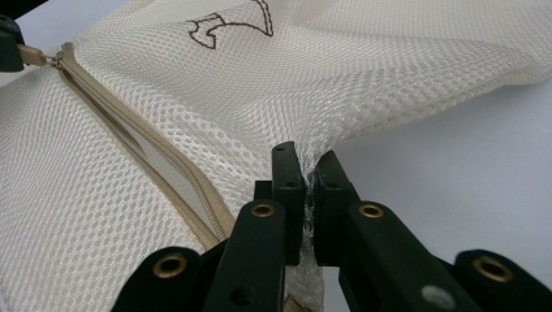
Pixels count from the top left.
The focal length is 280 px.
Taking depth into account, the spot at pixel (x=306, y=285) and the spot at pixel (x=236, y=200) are 0.039 metres apart.
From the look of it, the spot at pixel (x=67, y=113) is 0.182 metres from the camera.
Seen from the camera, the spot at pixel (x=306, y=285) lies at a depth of 0.090 metres.
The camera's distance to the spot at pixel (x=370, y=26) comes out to 0.243 metres.
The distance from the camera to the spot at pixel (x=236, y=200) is 0.109 metres.
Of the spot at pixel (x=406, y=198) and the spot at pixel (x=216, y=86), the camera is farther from the spot at pixel (x=216, y=86).
